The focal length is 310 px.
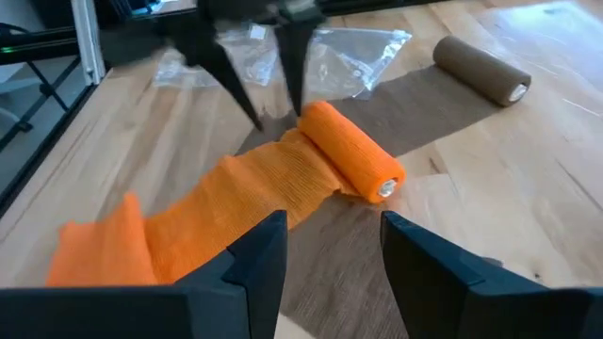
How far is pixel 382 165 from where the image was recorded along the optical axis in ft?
0.73

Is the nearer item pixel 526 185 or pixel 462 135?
pixel 526 185

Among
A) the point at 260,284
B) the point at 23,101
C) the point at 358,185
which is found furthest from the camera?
the point at 23,101

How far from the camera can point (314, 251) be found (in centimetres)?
21.8

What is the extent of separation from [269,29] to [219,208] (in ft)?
1.05

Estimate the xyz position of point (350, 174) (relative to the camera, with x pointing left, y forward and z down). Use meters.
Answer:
(-0.034, 0.232, 0.003)

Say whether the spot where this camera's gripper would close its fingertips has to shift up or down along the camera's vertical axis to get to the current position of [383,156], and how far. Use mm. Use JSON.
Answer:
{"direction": "up", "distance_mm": 29}

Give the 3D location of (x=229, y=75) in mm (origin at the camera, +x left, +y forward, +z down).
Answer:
(53, 210, -65)

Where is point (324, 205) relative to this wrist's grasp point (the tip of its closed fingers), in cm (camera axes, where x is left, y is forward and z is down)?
(-0.4, 13.3, 1.0)

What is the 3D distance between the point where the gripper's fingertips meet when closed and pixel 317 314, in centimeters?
10.9

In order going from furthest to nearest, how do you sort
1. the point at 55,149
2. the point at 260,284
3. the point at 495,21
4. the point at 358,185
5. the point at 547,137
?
the point at 495,21 > the point at 55,149 > the point at 547,137 > the point at 358,185 > the point at 260,284

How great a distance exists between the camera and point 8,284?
9.06 inches

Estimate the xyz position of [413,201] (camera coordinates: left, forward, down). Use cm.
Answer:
(-8.2, 23.6, 2.4)

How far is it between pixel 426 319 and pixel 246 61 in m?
0.39

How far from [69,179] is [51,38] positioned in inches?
14.25

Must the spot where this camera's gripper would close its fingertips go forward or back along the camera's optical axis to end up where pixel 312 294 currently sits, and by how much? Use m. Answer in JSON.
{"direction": "forward", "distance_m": 0.090}

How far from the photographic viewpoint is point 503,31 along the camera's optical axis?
0.39 m

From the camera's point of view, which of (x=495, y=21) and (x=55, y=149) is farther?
(x=495, y=21)

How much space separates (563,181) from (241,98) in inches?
9.96

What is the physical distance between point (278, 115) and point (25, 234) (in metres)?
0.25

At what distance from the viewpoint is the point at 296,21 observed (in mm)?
204

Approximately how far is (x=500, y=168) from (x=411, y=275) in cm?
21.4

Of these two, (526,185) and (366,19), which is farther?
(366,19)

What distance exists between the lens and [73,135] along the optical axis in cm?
34.8

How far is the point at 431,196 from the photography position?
0.780ft

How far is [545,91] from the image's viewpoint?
0.30 meters

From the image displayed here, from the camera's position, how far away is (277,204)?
22.8cm
